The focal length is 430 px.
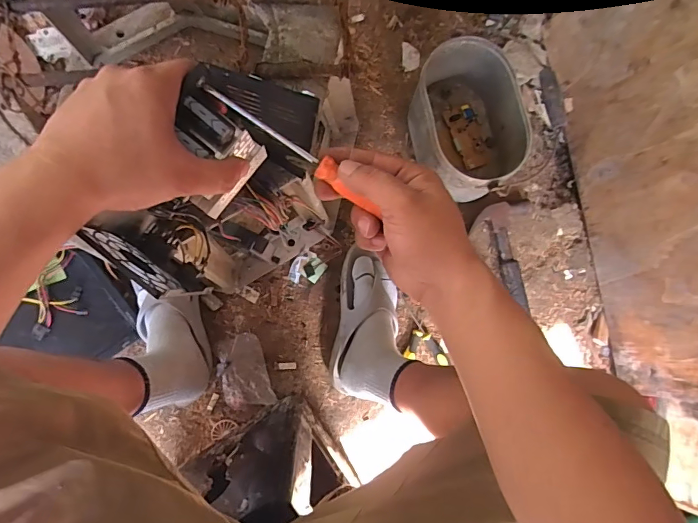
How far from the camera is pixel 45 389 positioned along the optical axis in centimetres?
35.0

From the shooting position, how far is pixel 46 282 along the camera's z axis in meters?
0.68

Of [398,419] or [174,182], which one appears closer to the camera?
[174,182]

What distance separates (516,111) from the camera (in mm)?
703

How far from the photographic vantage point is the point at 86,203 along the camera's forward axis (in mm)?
242

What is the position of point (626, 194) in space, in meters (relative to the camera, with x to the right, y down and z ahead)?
(0.496, -0.119, 0.761)

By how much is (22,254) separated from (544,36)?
3.106 ft

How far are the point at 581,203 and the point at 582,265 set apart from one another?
12.2 centimetres

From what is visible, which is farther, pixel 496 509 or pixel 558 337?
pixel 558 337

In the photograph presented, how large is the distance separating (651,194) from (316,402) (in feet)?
2.24

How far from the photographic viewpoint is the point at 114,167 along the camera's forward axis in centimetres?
24.7

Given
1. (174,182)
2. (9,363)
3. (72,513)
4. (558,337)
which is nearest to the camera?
(174,182)

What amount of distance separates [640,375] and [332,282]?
57.5 centimetres

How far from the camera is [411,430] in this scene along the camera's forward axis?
732 mm

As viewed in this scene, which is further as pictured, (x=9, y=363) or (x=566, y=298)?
(x=566, y=298)

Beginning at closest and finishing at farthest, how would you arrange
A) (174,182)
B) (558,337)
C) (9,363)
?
(174,182), (9,363), (558,337)

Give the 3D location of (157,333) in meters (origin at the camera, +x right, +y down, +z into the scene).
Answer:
(-0.300, 0.113, 0.668)

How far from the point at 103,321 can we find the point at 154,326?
0.323ft

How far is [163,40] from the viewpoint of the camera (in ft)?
2.51

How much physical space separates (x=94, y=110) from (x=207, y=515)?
32.6cm

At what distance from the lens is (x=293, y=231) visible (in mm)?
772

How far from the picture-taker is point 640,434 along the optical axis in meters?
0.31

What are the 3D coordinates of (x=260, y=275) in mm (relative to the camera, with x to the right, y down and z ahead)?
(-161, 26, 780)
